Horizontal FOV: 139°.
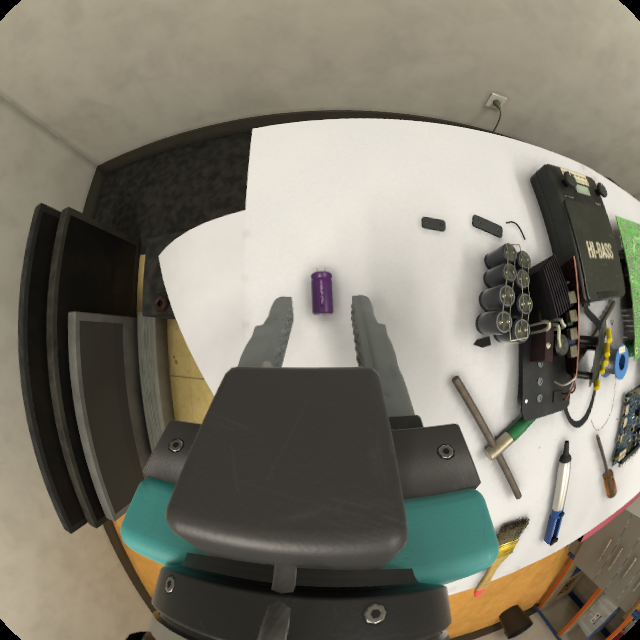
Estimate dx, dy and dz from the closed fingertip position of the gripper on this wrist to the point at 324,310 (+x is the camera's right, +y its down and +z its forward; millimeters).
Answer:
(2, 0, 42)

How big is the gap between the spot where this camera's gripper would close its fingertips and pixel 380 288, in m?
0.08

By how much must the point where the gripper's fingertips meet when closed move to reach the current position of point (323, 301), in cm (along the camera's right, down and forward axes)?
(0.1, -0.7, 4.2)

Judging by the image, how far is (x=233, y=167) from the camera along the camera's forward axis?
3.407 ft

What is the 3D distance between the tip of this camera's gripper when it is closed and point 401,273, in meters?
0.10

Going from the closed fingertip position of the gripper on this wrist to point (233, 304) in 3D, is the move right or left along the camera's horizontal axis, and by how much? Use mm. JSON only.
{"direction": "left", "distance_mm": 80}

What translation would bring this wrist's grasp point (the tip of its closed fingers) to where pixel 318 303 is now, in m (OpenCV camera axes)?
(-0.003, -0.005, 0.043)

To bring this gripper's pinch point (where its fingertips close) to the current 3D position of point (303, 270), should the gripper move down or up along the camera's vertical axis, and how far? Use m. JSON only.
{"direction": "up", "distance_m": 0.036}

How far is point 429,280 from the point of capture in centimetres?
22.4

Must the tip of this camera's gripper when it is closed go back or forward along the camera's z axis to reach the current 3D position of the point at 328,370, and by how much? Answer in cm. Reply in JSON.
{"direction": "back", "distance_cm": 11.9}

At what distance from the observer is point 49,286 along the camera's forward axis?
0.56 metres

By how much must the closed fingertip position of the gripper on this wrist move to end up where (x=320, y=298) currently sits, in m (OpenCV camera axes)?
(-0.001, -0.009, 0.042)

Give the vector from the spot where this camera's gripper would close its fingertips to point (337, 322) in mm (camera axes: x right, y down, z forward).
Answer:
(14, 10, 59)

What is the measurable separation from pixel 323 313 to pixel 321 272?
0.03 meters

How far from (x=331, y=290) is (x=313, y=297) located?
0.02 metres

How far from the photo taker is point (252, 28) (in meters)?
0.47

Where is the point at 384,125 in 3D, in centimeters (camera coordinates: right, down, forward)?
(7.3, -22.0, 23.6)

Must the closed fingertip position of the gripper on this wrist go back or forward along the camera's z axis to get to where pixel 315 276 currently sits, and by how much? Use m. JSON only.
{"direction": "forward", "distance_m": 0.045}

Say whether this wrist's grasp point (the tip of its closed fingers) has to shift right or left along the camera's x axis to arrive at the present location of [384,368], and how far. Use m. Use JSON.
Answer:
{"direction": "right", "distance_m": 0.023}

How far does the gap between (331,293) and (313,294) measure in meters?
0.01
